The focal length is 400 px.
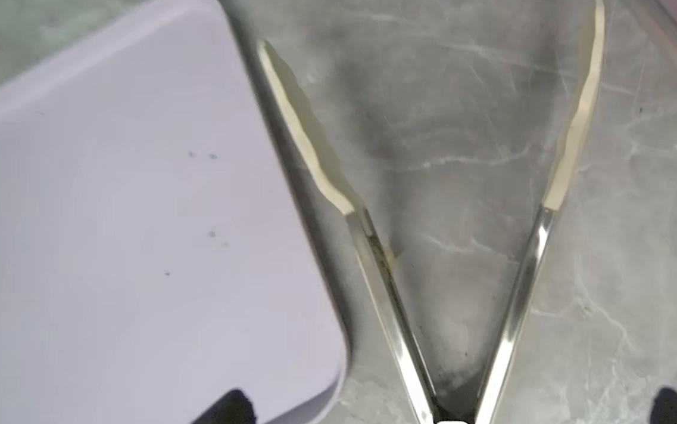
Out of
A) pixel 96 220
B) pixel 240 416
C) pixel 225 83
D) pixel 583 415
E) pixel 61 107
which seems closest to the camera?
pixel 240 416

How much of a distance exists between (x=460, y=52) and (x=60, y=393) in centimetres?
30.9

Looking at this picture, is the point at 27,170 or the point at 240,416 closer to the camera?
the point at 240,416

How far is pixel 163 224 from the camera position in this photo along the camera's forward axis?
290 mm

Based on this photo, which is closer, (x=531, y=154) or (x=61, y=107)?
(x=531, y=154)

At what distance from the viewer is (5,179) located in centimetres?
34.2

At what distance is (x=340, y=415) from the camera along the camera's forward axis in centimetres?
23.5

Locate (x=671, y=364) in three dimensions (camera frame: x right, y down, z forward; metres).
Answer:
(0.165, 0.073, 0.170)

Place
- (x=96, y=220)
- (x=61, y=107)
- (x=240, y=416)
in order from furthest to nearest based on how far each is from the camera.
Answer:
(x=61, y=107), (x=96, y=220), (x=240, y=416)

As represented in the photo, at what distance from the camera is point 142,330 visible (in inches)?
11.27

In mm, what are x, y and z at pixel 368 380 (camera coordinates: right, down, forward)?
(19, 87, 231)

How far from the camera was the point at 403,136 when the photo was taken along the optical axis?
0.236 m

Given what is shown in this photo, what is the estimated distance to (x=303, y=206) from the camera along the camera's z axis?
10.11 inches

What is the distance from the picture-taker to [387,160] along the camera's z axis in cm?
23.9

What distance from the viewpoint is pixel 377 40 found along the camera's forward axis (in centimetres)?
25.0

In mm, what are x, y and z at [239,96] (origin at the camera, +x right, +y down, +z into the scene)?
(-60, -71, 281)

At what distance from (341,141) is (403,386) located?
13.6 cm

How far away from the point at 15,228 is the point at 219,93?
160 mm

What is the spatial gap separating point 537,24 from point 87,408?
343 mm

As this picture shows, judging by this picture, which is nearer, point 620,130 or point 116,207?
point 620,130

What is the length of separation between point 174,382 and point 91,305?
7.4cm

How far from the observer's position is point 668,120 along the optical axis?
17.8 centimetres

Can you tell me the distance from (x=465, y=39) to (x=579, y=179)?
104 millimetres
